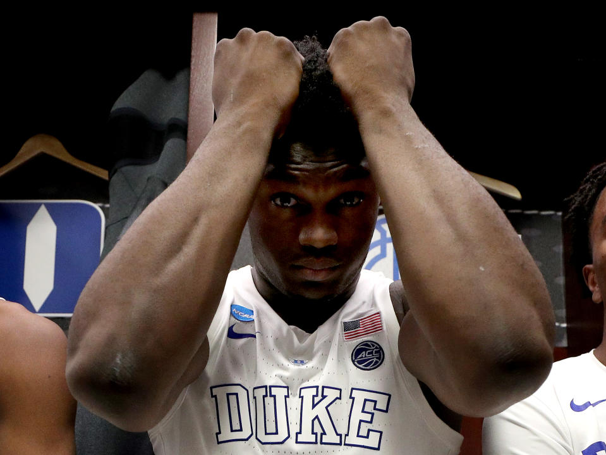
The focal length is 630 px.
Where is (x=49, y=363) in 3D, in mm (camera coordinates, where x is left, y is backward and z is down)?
(455, -1128, 244)

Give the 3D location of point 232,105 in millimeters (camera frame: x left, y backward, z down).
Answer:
(102, -917, -178)

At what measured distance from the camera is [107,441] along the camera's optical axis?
140 cm

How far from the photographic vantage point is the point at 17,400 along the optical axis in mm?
1093

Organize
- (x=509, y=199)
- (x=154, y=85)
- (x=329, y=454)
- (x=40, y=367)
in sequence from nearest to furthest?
(x=329, y=454) < (x=40, y=367) < (x=154, y=85) < (x=509, y=199)

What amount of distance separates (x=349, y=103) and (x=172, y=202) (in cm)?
30

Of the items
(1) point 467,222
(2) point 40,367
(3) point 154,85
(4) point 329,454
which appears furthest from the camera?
(3) point 154,85

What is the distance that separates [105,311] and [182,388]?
0.24 metres

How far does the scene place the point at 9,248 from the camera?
1970mm

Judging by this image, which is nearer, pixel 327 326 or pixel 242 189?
pixel 242 189

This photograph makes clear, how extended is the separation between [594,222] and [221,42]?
0.95 m

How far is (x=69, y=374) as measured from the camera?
29.8 inches

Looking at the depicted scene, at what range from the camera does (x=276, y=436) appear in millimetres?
928

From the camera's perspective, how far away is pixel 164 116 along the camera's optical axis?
1690mm

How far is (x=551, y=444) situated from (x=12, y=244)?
5.39 ft

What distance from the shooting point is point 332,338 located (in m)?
1.04

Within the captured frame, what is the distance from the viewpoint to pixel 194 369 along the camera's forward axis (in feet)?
3.08

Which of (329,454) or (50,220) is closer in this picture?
(329,454)

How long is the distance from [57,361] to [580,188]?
1.28 metres

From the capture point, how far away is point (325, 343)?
1028 millimetres

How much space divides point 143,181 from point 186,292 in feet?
2.95

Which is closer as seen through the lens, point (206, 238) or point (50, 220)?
point (206, 238)

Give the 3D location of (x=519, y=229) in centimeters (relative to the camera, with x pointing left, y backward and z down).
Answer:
(-69, -200, 1)
